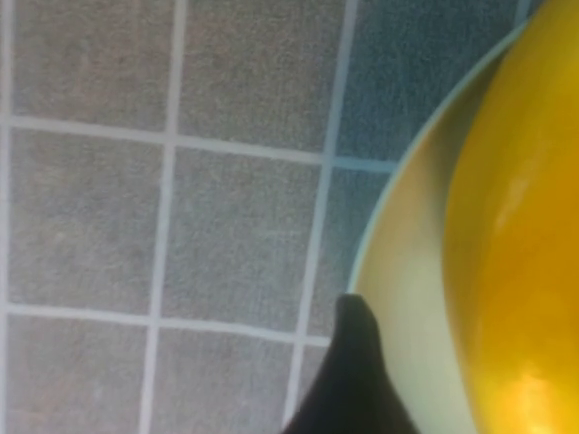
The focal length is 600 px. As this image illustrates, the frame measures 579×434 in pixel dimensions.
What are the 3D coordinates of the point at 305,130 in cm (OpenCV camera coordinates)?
(0.4, -2.2, 15.1)

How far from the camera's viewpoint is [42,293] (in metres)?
0.156

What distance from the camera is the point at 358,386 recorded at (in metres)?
0.075

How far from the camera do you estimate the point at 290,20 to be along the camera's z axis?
0.144 m

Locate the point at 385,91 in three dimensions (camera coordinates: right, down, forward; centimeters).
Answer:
(2.4, -3.1, 15.1)

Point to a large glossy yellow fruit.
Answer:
(529, 231)

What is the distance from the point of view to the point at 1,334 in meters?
0.158

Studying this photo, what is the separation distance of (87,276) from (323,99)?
0.076m

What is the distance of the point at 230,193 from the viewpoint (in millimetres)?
154

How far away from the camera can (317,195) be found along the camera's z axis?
156 mm

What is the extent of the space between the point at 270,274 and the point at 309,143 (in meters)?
0.036

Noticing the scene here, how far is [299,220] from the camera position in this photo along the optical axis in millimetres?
157

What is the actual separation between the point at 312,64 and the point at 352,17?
0.014 meters

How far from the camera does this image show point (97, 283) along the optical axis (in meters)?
0.157

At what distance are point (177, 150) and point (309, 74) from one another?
3.8 cm
